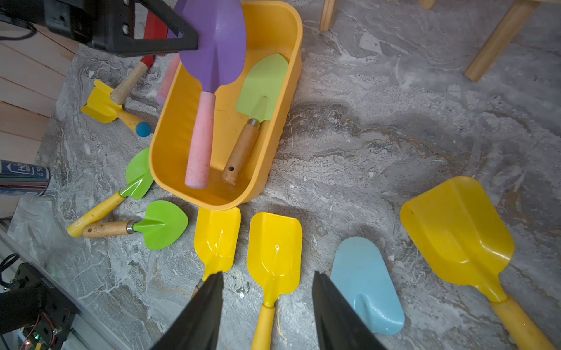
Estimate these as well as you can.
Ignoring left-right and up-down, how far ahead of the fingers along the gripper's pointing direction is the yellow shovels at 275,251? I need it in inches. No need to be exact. 5 inches
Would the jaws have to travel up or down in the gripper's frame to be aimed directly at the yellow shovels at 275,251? down
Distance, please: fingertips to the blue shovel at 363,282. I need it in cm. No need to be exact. 16 centimeters
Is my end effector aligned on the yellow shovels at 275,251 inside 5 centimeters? nope
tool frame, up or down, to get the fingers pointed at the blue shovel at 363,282 down
